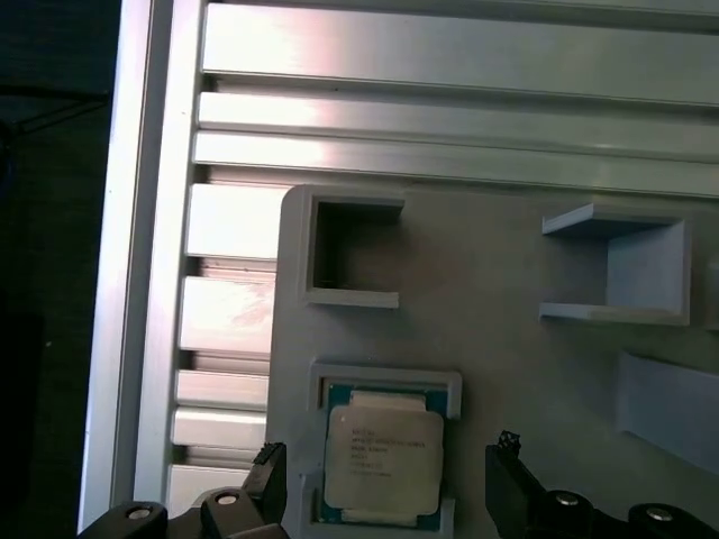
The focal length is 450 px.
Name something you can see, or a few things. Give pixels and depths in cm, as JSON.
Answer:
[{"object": "grey fixture tray", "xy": [506, 359], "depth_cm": 18.0}, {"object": "cpu", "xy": [382, 469], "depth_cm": 16.3}]

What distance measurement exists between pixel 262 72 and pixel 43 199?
1.102 m

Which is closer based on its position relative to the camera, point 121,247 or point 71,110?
point 121,247

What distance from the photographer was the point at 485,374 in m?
0.180

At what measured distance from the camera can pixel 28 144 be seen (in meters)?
1.039

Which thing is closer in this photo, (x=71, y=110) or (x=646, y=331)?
(x=646, y=331)

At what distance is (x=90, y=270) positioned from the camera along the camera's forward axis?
3.374 ft

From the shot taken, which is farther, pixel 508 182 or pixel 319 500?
pixel 508 182

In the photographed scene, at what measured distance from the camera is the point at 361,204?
0.145 m

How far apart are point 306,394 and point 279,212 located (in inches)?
3.01

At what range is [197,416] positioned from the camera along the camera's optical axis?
188 millimetres

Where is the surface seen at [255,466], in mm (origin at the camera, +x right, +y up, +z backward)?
(-30, -55, -128)

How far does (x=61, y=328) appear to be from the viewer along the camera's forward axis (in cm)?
102.4

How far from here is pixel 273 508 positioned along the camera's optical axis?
0.119 metres

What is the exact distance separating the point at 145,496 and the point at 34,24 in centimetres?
131.5

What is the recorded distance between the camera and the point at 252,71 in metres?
0.192

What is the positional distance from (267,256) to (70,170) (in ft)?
3.576

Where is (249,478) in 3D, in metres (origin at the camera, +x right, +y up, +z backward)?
(-0.029, -0.055, -0.120)
